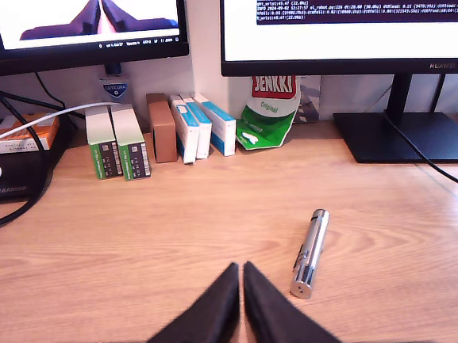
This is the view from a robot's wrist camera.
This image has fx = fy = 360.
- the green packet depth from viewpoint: 0.582 m
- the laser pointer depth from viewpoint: 0.310 m
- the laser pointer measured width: 0.017 m
